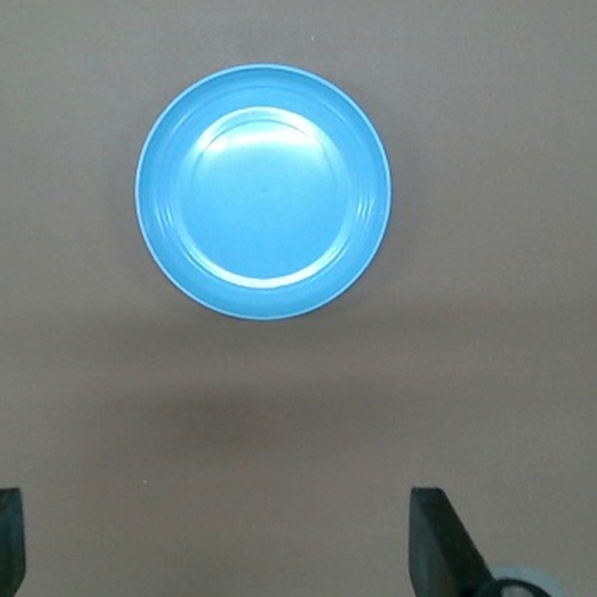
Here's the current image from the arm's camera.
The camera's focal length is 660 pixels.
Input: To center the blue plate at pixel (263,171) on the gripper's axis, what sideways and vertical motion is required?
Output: About 1.3 cm right and 9.7 cm up.
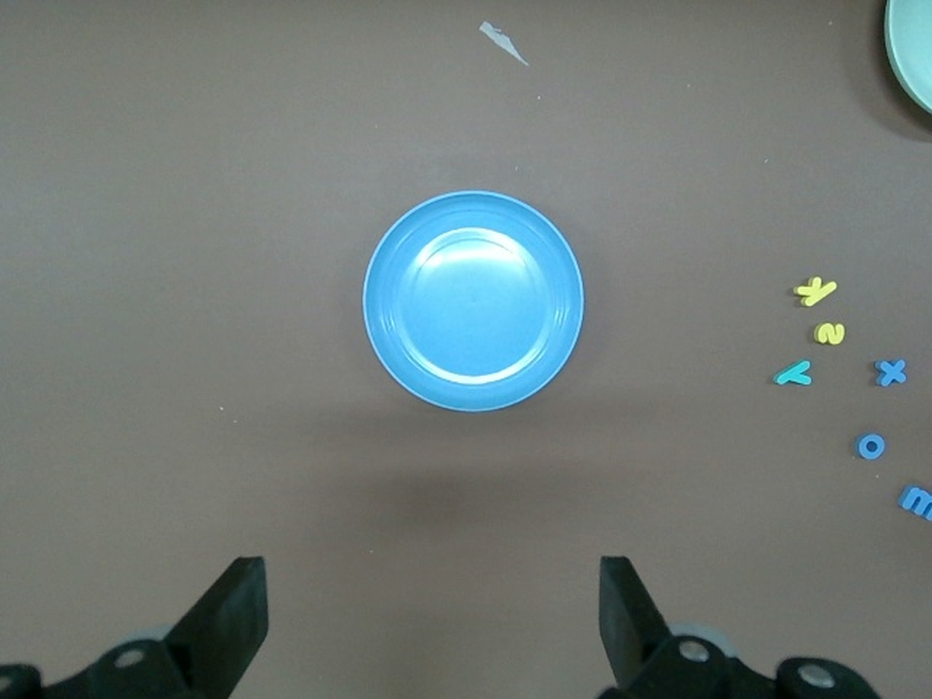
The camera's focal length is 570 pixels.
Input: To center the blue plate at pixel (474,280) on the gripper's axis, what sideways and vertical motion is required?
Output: About 1.3 cm right and 10.0 cm up.
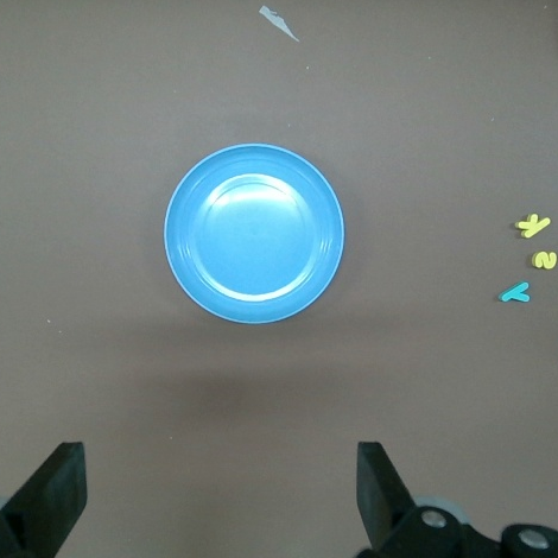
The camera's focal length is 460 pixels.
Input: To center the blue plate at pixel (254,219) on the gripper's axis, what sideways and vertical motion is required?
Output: About 1.3 cm right and 9.7 cm up.
